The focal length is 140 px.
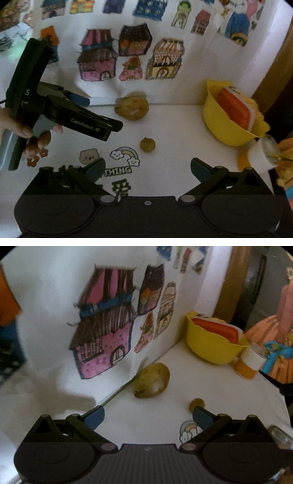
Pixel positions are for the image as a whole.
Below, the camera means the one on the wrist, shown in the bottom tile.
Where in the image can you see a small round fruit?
[197,403]

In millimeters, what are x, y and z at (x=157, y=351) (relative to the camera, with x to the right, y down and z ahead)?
(24, -29, 293)

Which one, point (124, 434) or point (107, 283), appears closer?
point (107, 283)

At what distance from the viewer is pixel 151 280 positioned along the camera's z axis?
133 millimetres

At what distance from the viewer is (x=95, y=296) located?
95 millimetres

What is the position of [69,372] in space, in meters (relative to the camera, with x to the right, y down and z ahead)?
(-0.070, 0.006, 0.111)

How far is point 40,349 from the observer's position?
7.8 centimetres

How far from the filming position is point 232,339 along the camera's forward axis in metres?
0.309

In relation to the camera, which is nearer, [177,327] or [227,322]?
[177,327]

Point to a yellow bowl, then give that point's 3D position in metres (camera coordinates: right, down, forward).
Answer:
(212, 348), at (0.166, -0.043, 0.318)

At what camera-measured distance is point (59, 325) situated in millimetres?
83

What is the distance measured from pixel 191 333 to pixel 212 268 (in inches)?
11.60

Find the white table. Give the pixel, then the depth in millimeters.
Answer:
(212, 386), 294 millimeters

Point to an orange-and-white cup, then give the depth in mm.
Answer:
(249,363), 322 mm

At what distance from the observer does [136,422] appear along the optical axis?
19.1cm

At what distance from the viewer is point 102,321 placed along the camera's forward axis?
11.5 cm

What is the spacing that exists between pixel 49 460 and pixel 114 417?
15.8 cm

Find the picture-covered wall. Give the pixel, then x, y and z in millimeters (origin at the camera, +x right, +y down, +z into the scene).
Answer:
(102, 322), at (-39, -39, 117)

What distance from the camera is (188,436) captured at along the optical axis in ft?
0.606

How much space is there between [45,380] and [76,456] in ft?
0.251

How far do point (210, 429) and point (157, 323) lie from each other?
0.574 feet

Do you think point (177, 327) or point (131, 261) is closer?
point (131, 261)

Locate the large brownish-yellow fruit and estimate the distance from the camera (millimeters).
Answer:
(152, 381), 210 millimeters
